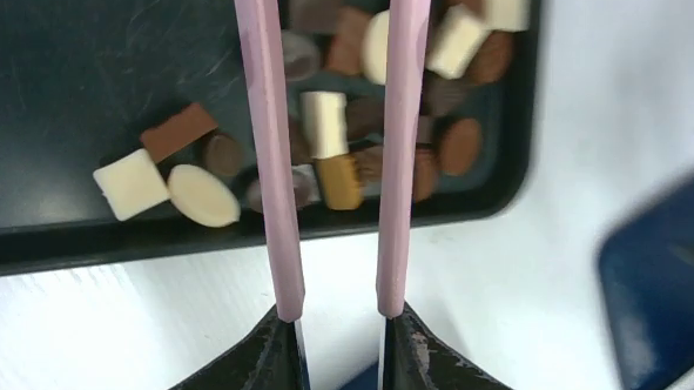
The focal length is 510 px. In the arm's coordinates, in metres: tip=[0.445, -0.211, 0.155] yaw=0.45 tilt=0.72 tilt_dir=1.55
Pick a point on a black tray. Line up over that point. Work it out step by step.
Black tray: at (24, 54)
Where the gripper would land: (247, 210)
Gap right in the image ≈ -0.097 m
Gap up in the image ≈ 0.079 m
Image right, in the arm's axes = (cos(yaw), sin(yaw)) = (cos(0.45), sin(0.45)) = (0.900, 0.435)
Image up, in the arm's axes = (-sin(yaw), cos(yaw)) = (-0.435, 0.900)
Move = gap right × image right + gap up × image up = -0.097 × (0.900, 0.435) + 0.079 × (-0.435, 0.900) = (-0.122, 0.029) m
Goal = tip + move = (0.445, -0.211) + (-0.122, 0.029) = (0.323, -0.182) m
Distance to move = √((-0.122)² + 0.029²) = 0.125 m
Lined up already (within 0.02 m)? 0.125 ≥ 0.02, so no
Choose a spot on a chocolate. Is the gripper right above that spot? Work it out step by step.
Chocolate: at (166, 139)
Where the gripper would land: (247, 210)
Gap right in the image ≈ -0.039 m
Gap up in the image ≈ 0.040 m
Image right, in the arm's axes = (cos(yaw), sin(yaw)) = (cos(0.45), sin(0.45)) = (0.900, 0.435)
Image up, in the arm's axes = (-sin(yaw), cos(yaw)) = (-0.435, 0.900)
Move = gap right × image right + gap up × image up = -0.039 × (0.900, 0.435) + 0.040 × (-0.435, 0.900) = (-0.052, 0.019) m
Goal = tip + move = (0.445, -0.211) + (-0.052, 0.019) = (0.393, -0.192) m
Distance to move = √((-0.052)² + 0.019²) = 0.055 m
Lined up (within 0.02 m)? 0.055 ≥ 0.02, so no
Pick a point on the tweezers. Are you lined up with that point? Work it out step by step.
Tweezers: at (408, 25)
Where the gripper would land: (247, 210)
Gap right in the image ≈ -0.006 m (measured parallel to the ground, though from here the point appears right of the landing spot)
Gap up in the image ≈ 0.070 m
Image right, in the arm's axes = (cos(yaw), sin(yaw)) = (cos(0.45), sin(0.45)) = (0.900, 0.435)
Image up, in the arm's axes = (-sin(yaw), cos(yaw)) = (-0.435, 0.900)
Move = gap right × image right + gap up × image up = -0.006 × (0.900, 0.435) + 0.070 × (-0.435, 0.900) = (-0.036, 0.060) m
Goal = tip + move = (0.445, -0.211) + (-0.036, 0.060) = (0.409, -0.151) m
Distance to move = √((-0.036)² + 0.060²) = 0.070 m
Lined up (within 0.02 m)? 0.070 ≥ 0.02, so no
